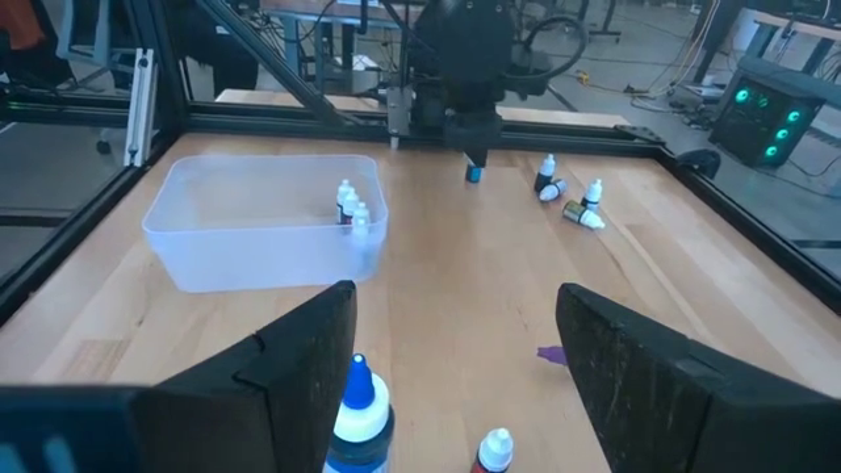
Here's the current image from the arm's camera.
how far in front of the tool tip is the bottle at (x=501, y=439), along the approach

roughly 7.9 cm

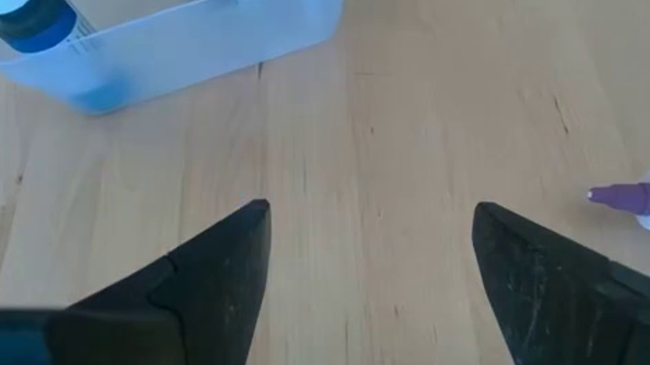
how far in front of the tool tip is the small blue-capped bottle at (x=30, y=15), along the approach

roughly 10.7 cm

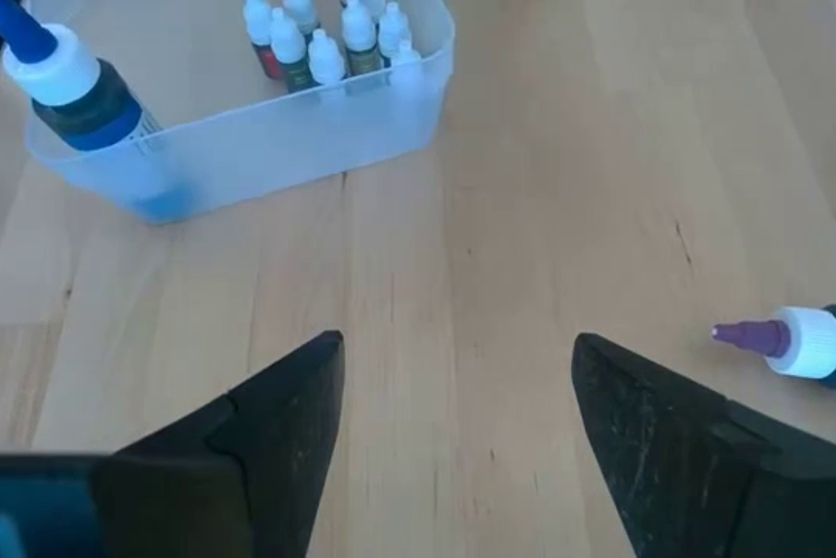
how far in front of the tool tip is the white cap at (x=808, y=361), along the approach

roughly 7.1 cm

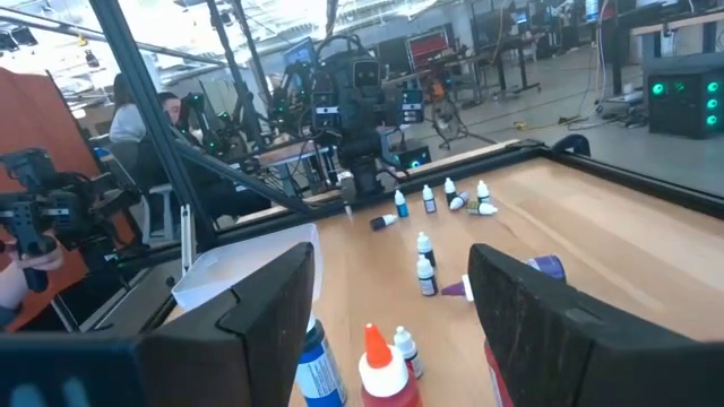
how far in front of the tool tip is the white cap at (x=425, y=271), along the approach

roughly 26.0 cm

